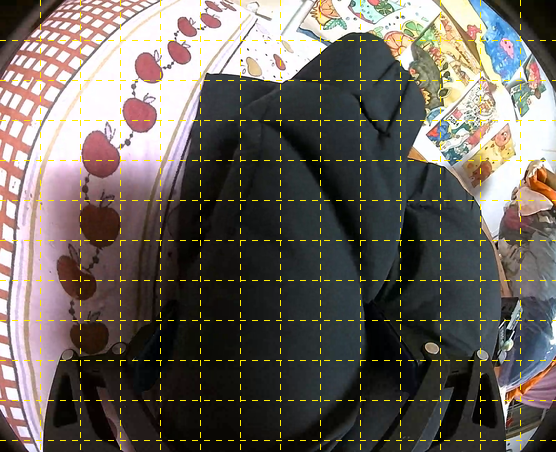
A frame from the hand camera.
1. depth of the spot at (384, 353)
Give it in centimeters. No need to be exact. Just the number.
8
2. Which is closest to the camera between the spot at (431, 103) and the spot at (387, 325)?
spot at (387, 325)
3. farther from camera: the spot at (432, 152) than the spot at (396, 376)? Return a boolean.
True
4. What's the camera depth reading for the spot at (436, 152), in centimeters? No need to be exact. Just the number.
58
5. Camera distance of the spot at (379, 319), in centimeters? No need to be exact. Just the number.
9
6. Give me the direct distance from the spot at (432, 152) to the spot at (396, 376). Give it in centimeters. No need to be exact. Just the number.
83
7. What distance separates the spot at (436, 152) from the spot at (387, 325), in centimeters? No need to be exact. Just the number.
83
